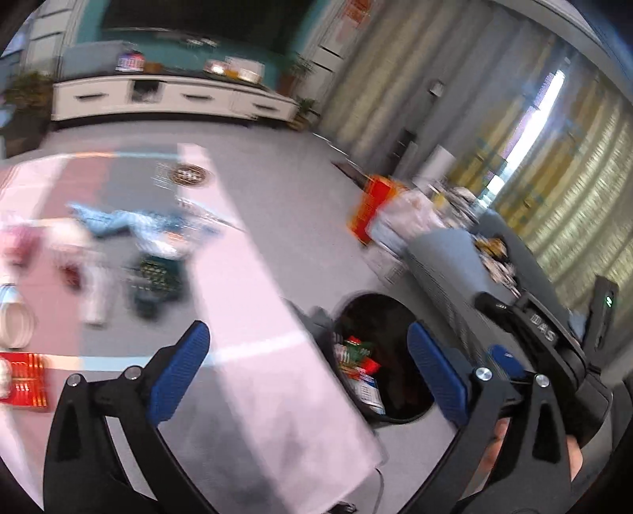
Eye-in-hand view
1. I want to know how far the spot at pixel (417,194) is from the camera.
Roughly 102 centimetres from the viewpoint.
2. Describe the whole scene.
A table with a pink, grey and white cover holds assorted small items on the left, and a dark bin with colourful packaging inside stands beside it. A grey sofa piled with belongings sits near long curtains on the right, while a white TV cabinet runs along the back wall. Black gripper parts with blue pads fill the lower part of the view.
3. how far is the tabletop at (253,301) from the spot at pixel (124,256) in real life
About 18 centimetres apart.
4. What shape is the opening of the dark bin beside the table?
Round
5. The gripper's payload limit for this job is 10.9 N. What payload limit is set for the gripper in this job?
10.9 N
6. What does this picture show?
A tilted, partly blurred wide-angle view of a living room, with black gripper jaws with blue pads in front of a cloth-covered table, a dark bin and a grey sofa.
